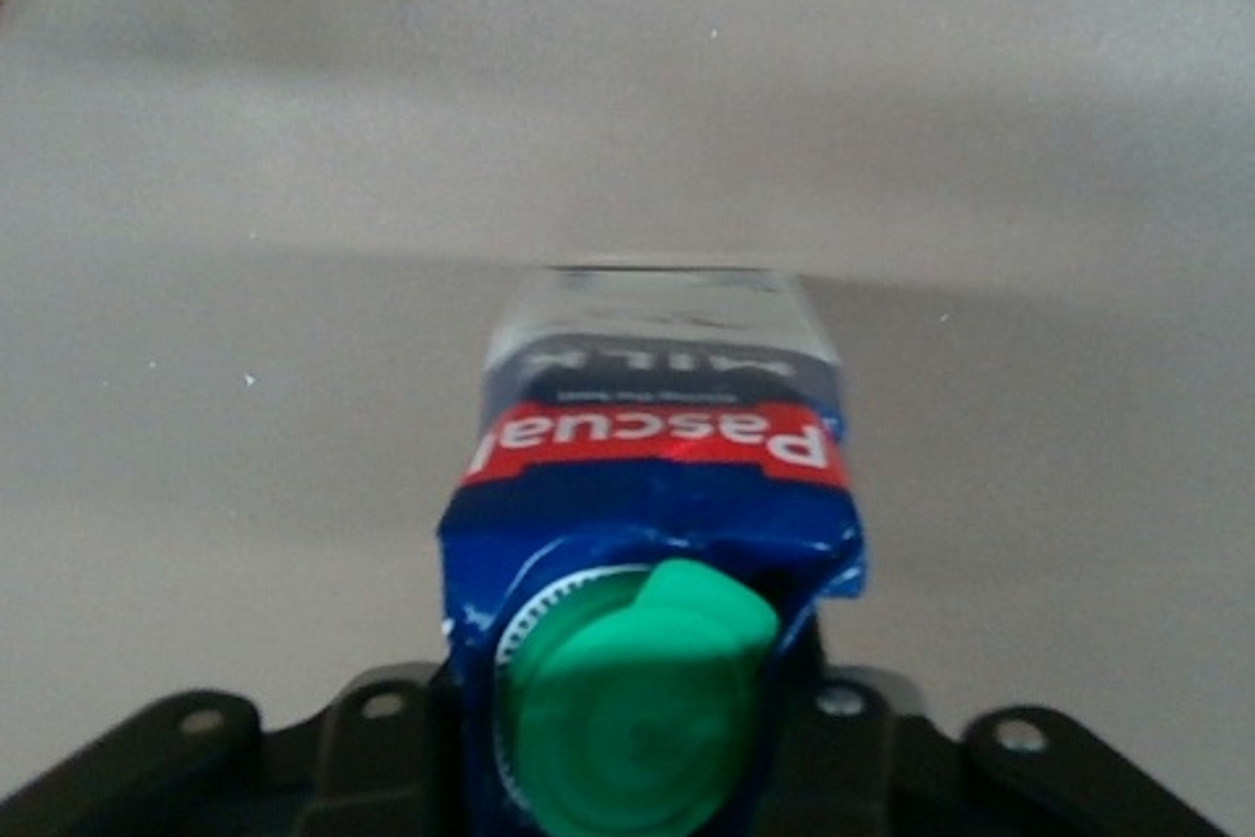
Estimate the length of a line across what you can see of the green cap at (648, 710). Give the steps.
Physical size ≈ 3.0 cm
Endpoints: (493, 710), (759, 710)
Apparent size = 759 − 493 = 266 px
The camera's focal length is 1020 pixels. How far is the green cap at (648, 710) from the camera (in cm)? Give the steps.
Depth = focal length × physical size ÷ apparent size = 1020 × 3.0 ÷ 266 = 11.5 cm
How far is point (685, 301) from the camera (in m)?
0.20
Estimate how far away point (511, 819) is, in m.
0.11
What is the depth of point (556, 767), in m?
0.11
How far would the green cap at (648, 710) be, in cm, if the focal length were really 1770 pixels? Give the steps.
Depth = focal length × physical size ÷ apparent size = 1770 × 3.0 ÷ 266 = 20.0 cm
